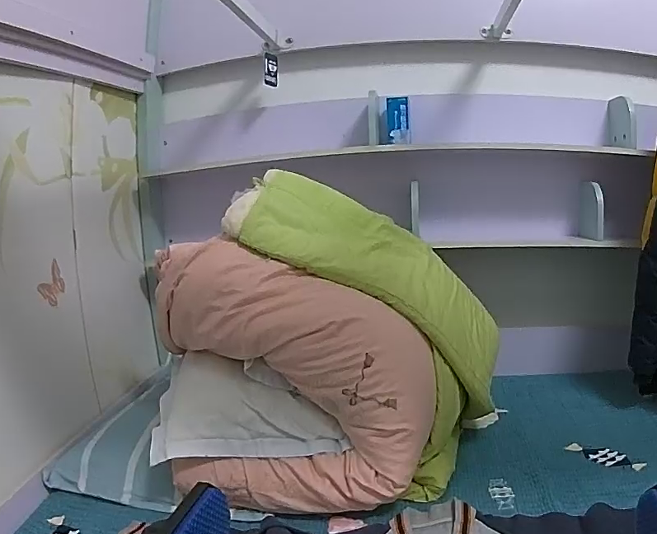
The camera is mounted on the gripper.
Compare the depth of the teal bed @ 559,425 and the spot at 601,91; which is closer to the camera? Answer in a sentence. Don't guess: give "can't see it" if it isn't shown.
Comparing how far the teal bed @ 559,425 and the spot at 601,91 are from the camera, the nearer is the teal bed @ 559,425.

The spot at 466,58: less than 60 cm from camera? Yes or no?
No.

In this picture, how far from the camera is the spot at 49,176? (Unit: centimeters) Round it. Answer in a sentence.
From where the picture was taken, the spot at 49,176 is about 95 cm away.

